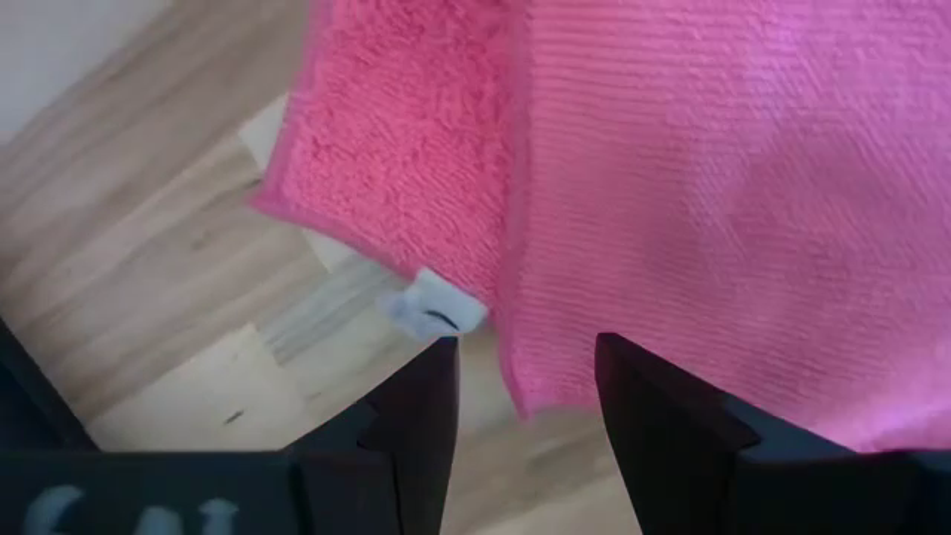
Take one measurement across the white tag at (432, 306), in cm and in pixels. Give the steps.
Actual span ≈ 1.9 cm
Endpoints: (413, 337), (448, 281)
Span in pixels = √((448 - 413)² + (337 - 281)²) = 66 px
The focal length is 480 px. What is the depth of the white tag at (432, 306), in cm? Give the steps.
Distance from the camera = focal length · actual span / span in pixels = 480 · 1.9 / 66 = 13.8 cm
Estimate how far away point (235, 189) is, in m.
0.130
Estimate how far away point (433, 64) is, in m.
0.115
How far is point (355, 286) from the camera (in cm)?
13.1
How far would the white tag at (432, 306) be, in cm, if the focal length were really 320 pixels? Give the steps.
Distance from the camera = focal length · actual span / span in pixels = 320 · 1.9 / 66 = 9.2 cm
